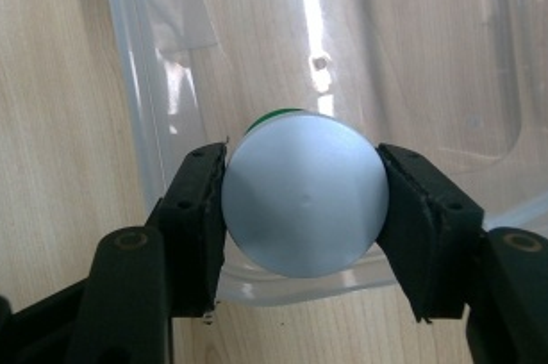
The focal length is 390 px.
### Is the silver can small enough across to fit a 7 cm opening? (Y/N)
Y.

